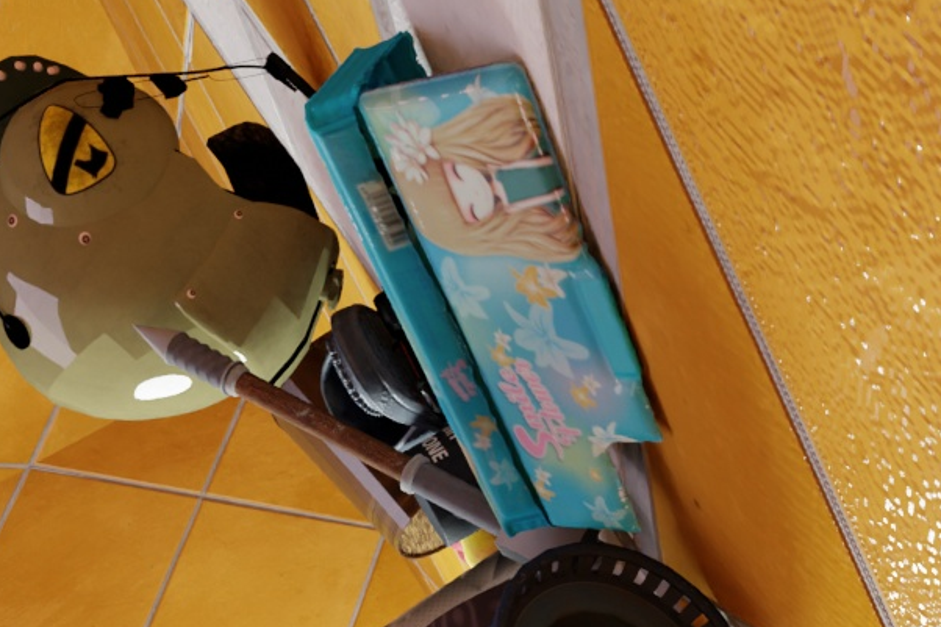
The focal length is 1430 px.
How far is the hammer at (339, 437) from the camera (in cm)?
83.4
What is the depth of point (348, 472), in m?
1.12
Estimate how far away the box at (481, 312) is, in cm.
64.3
